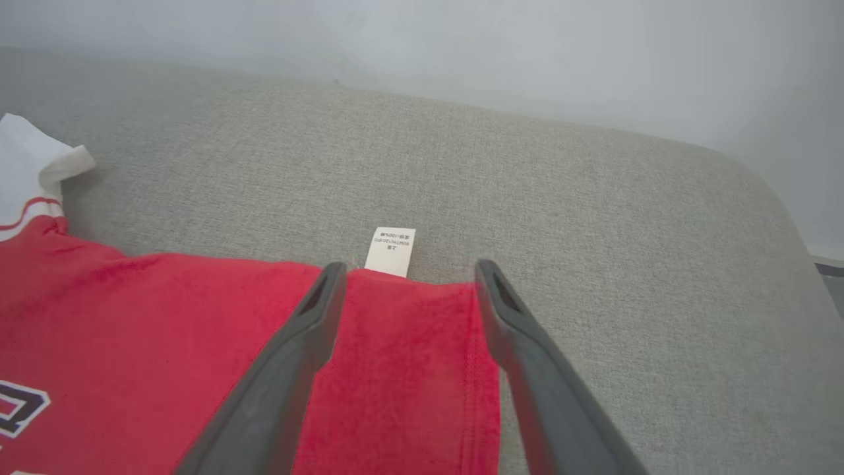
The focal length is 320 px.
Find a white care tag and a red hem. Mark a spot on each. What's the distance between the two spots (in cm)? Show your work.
White care tag: pixel (391, 251), depth ≈ 20.3 cm
Red hem: pixel (409, 342), depth ≈ 17.3 cm
Gap in the image plane ≈ 5.1 cm
Depth gap = 20.3 − 17.3 = 3.0 cm
Distance = √(gap in the image plane² + depth gap²) = √(5.1² + 3.0²) = 5.9 cm
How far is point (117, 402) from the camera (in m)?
0.14
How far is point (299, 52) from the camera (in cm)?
41.1
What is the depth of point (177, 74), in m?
0.28
